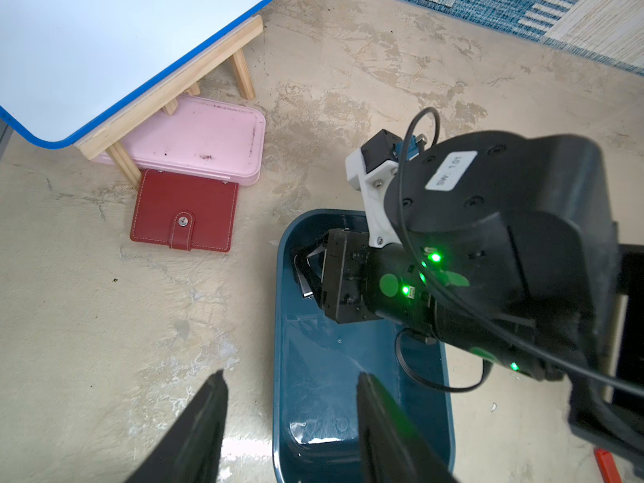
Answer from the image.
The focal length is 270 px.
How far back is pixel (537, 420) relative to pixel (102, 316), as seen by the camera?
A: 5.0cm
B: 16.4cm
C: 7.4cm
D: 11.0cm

D

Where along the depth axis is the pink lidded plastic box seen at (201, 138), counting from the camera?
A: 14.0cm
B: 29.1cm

B

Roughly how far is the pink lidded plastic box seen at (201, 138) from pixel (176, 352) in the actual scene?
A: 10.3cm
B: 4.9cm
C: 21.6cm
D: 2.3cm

C

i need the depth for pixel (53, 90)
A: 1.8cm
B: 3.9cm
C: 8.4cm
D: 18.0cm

D

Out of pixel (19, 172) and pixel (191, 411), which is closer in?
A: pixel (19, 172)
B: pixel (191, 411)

B

